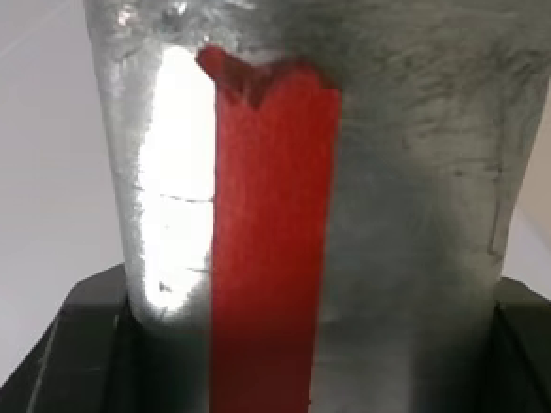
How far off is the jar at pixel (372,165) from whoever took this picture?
6.2cm
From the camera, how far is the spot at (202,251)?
6.5cm
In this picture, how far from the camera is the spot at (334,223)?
6.3cm
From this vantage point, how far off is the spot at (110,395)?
6.9cm
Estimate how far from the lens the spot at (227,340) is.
6.9cm
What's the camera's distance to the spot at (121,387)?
7.3cm
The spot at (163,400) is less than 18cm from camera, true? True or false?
true
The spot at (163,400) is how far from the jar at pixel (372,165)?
3.5cm
